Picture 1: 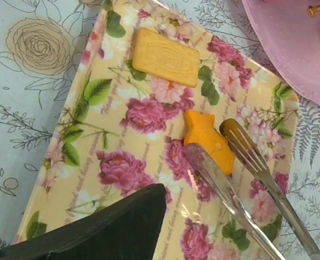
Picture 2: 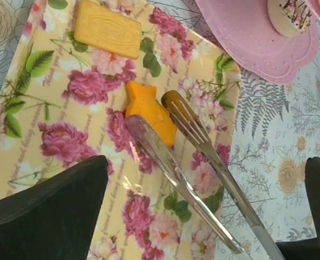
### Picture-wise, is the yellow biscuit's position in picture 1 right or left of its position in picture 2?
Right

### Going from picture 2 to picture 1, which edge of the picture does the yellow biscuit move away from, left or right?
Left

